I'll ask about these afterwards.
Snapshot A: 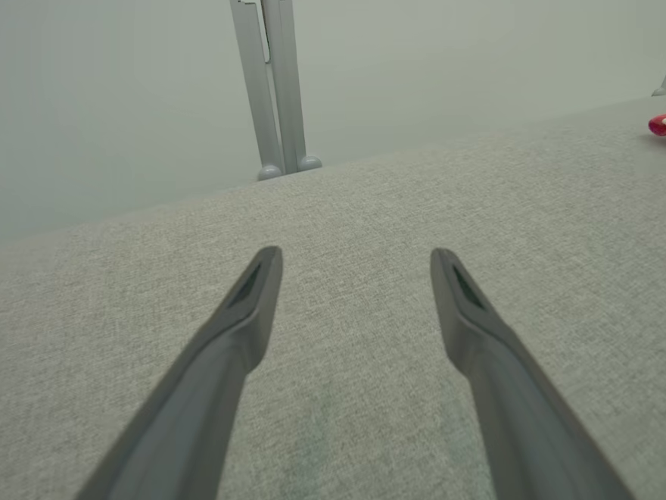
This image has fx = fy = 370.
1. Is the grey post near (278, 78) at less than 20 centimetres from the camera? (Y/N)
N
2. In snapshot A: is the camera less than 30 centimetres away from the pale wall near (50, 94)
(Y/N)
N
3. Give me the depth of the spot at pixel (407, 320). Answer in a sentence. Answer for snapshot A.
In camera coordinates, the spot at pixel (407, 320) has a depth of 16.5 centimetres.
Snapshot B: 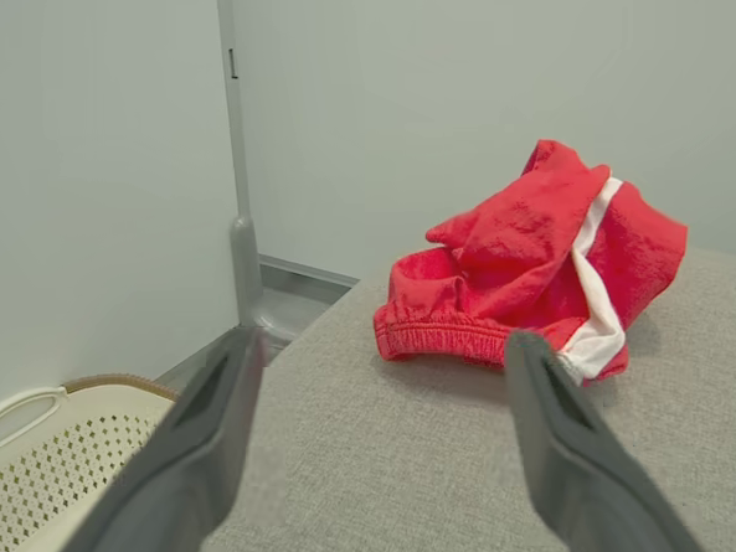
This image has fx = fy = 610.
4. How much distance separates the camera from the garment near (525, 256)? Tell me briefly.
The depth of the garment near (525, 256) is 33.2 centimetres.
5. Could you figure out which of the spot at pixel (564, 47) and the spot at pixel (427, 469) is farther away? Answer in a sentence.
Of the spot at pixel (564, 47) and the spot at pixel (427, 469), the one farther from the camera is the spot at pixel (564, 47).
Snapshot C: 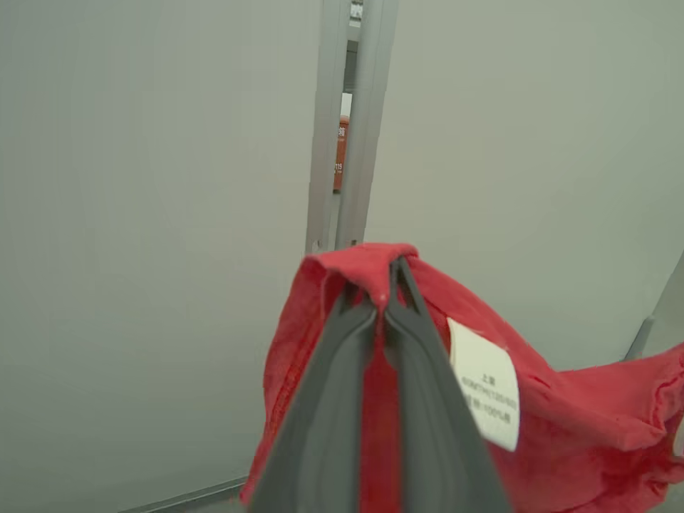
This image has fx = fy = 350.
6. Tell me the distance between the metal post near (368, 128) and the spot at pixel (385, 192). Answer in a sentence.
The metal post near (368, 128) and the spot at pixel (385, 192) sit about 8.3 centimetres from each other.
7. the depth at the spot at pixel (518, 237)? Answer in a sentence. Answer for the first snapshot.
The distance from the camera to the spot at pixel (518, 237) is 20.6 centimetres.
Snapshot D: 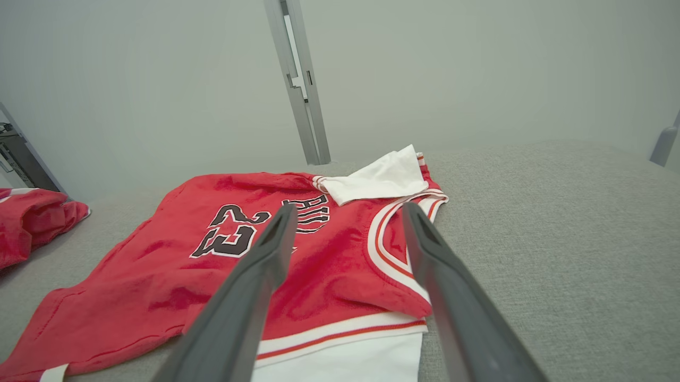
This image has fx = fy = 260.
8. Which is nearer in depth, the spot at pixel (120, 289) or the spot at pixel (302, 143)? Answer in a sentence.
In this photo, of the spot at pixel (120, 289) and the spot at pixel (302, 143), the one closer to the camera is the spot at pixel (120, 289).
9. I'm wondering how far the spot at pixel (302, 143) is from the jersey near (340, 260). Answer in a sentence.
The vector from the jersey near (340, 260) to the spot at pixel (302, 143) has a length of 57.9 centimetres.
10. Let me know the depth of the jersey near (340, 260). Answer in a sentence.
Along the camera's viewing axis, the jersey near (340, 260) is 24.6 centimetres out.
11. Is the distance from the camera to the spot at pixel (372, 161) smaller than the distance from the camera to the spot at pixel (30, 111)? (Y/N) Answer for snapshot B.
N
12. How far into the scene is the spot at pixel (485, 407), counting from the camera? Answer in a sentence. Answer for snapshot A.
In camera coordinates, the spot at pixel (485, 407) has a depth of 7.0 centimetres.
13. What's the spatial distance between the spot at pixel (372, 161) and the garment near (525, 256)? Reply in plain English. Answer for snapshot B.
Straight-line distance, the spot at pixel (372, 161) to the garment near (525, 256): 63.3 centimetres.
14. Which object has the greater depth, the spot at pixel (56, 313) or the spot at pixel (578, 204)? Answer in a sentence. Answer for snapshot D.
When the spot at pixel (56, 313) and the spot at pixel (578, 204) are compared by camera distance, the farther is the spot at pixel (578, 204).
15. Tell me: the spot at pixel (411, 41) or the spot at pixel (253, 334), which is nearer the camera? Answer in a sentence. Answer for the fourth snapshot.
Between the spot at pixel (411, 41) and the spot at pixel (253, 334), the one more in the foreground is the spot at pixel (253, 334).
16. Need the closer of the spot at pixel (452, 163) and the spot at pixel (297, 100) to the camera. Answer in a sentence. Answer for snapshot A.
Out of the spot at pixel (452, 163) and the spot at pixel (297, 100), closest to the camera is the spot at pixel (452, 163).
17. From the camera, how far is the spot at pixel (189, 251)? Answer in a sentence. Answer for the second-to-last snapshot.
Measured from the camera, the spot at pixel (189, 251) is 39.6 centimetres away.
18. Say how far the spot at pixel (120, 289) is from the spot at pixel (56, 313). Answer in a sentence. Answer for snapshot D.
The spot at pixel (120, 289) and the spot at pixel (56, 313) are 6.8 centimetres apart.
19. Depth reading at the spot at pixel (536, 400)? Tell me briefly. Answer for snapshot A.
The depth of the spot at pixel (536, 400) is 6.2 centimetres.
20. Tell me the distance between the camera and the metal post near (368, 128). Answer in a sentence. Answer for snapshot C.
The camera sees the metal post near (368, 128) at a depth of 40.8 centimetres.
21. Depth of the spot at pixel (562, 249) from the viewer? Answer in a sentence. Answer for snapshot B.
Seen from the camera, the spot at pixel (562, 249) lies at a depth of 31.9 centimetres.
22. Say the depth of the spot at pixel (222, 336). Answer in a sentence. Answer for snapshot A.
Measured from the camera, the spot at pixel (222, 336) is 7.6 centimetres away.
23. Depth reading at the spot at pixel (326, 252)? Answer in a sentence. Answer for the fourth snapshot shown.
Along the camera's viewing axis, the spot at pixel (326, 252) is 24.0 centimetres out.
